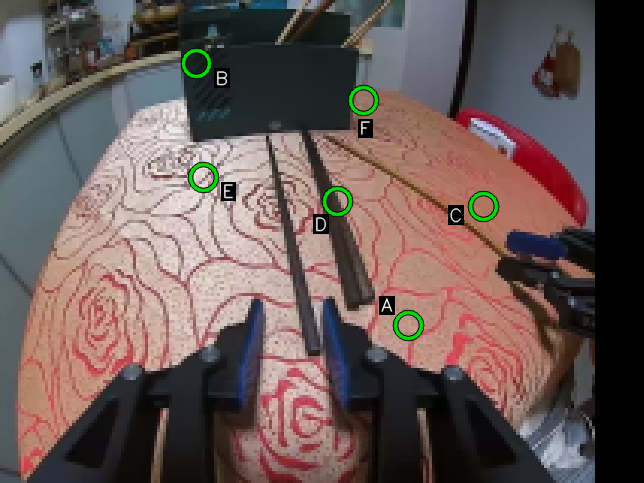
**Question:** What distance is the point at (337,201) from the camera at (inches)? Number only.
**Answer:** 7.8

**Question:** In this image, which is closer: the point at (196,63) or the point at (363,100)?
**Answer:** point at (196,63)

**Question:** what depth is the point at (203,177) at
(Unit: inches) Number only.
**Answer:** 8.8

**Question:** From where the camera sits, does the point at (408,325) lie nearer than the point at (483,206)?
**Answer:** yes

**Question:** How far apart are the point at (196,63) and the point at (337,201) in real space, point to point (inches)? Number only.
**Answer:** 8.5

